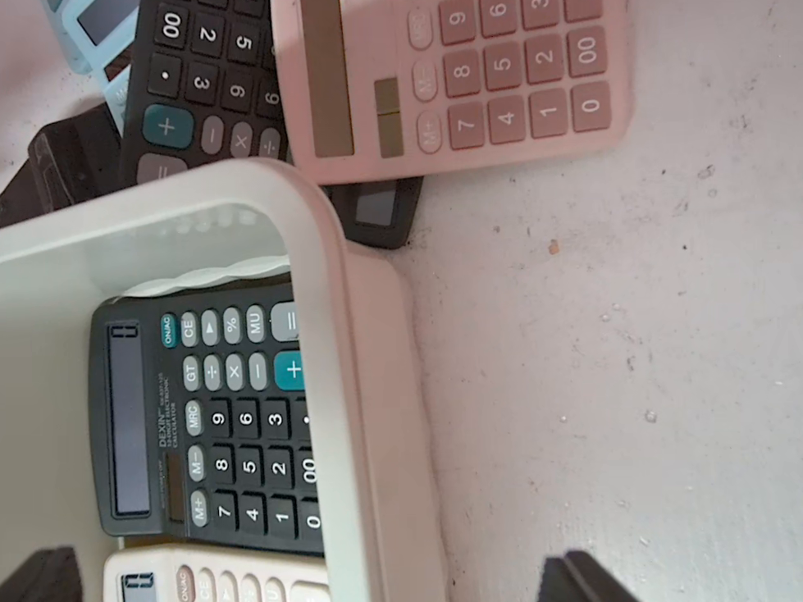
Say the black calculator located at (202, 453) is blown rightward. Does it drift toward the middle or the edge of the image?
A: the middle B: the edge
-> A: the middle
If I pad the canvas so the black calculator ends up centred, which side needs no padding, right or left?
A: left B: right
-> B: right
